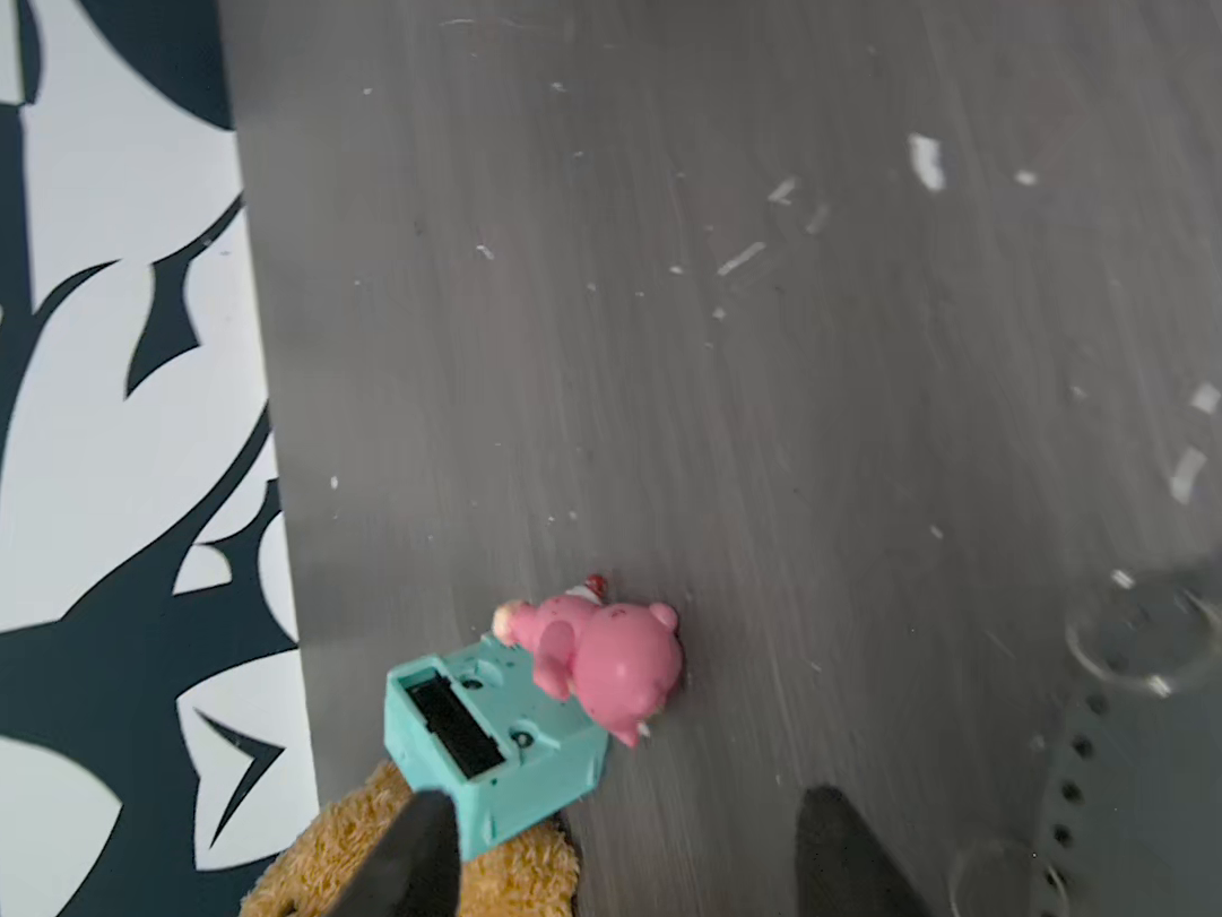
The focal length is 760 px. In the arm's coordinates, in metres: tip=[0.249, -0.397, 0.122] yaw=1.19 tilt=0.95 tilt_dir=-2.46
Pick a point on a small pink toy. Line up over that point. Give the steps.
Small pink toy: at (606, 650)
Going straight down, the gripper lands at: (1009, 628)
Error right in the picture ≈ -0.102 m
Error up in the picture ≈ -0.027 m
Picture right, in the arm's axes = (cos(yaw), sin(yaw)) = (cos(1.19), sin(1.19)) = (0.372, 0.928)
Picture up, in the arm's axes = (-sin(yaw), cos(yaw)) = (-0.928, 0.372)
Move = error right × picture right + error up × picture up = -0.102 × (0.372, 0.928) + (-0.027) × (-0.928, 0.372) = (-0.013, -0.105) m
Target = tip + move = (0.249, -0.397) + (-0.013, -0.105) = (0.236, -0.502) m
Distance to move = √((-0.013)² + (-0.105)²) = 0.106 m
Lined up before the move (within 0.02 m)? 0.106 ≥ 0.02, so no
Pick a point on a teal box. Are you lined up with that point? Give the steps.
Teal box: at (493, 745)
Going straight down, the gripper lands at: (1009, 628)
Error right in the picture ≈ -0.143 m
Error up in the picture ≈ -0.065 m
Picture right, in the arm's axes = (cos(yaw), sin(yaw)) = (cos(1.19), sin(1.19)) = (0.372, 0.928)
Picture up, in the arm's axes = (-sin(yaw), cos(yaw)) = (-0.928, 0.372)
Move = error right × picture right + error up × picture up = -0.143 × (0.372, 0.928) + (-0.065) × (-0.928, 0.372) = (0.007, -0.157) m
Target = tip + move = (0.249, -0.397) + (0.007, -0.157) = (0.256, -0.554) m
Distance to move = √(0.007² + (-0.157)²) = 0.157 m
Lined up (within 0.02 m)? 0.157 ≥ 0.02, so no
